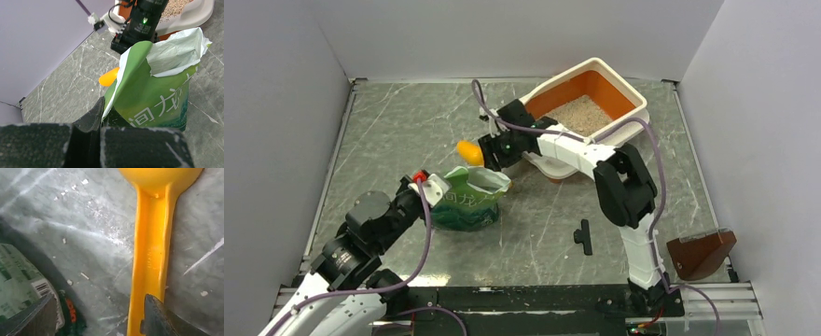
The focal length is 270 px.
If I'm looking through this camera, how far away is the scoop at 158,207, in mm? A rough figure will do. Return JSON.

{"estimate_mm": 175}

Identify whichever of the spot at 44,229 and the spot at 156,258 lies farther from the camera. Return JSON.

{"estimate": "spot at 44,229"}

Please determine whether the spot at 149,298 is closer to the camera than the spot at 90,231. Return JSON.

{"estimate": true}

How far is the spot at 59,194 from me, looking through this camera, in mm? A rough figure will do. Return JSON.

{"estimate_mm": 219}

